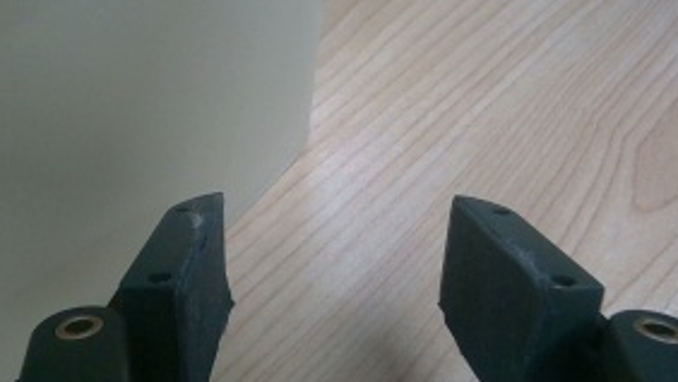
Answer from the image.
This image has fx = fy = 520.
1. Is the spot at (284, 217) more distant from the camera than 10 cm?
Yes
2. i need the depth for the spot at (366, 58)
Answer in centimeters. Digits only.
18.0
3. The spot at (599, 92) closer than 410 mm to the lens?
Yes
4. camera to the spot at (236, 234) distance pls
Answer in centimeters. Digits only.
13.5
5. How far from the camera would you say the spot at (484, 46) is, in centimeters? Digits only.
18.7
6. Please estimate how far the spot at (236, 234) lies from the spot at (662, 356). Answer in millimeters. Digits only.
96
